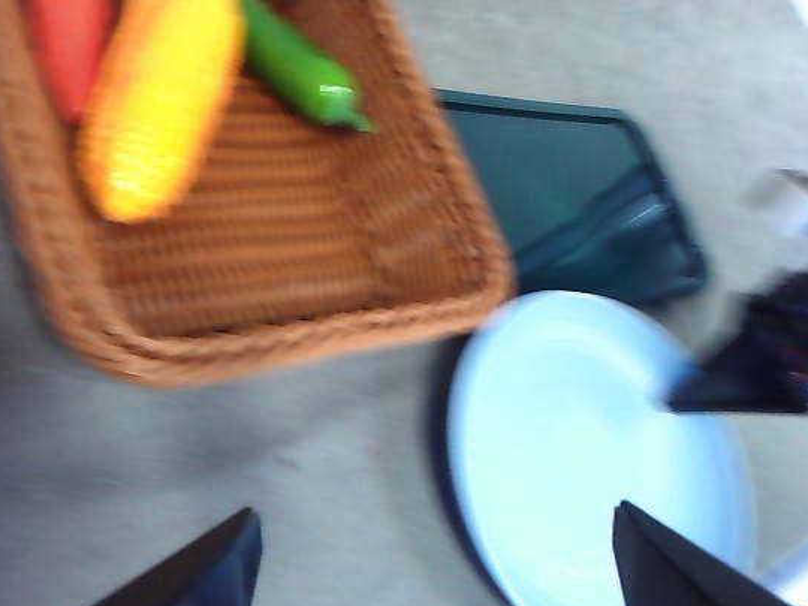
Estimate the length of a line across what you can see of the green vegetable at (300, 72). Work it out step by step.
Actual size ≈ 7.9 cm
Edges: (244, 28), (372, 130)
Size in the image = √((372 − 244)² + (130 − 28)²) = 164 px
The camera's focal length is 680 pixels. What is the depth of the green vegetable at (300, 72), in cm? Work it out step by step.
Distance from the camera = focal length × actual size ÷ size in the image = 680 × 7.9 ÷ 164 = 32.8 cm
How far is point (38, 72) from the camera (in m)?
0.275
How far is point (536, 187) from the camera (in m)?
0.467
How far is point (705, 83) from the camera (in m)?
0.684
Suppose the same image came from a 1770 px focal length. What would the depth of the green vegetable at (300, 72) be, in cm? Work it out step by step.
Distance from the camera = focal length × actual size ÷ size in the image = 1770 × 7.9 ÷ 164 = 85.3 cm
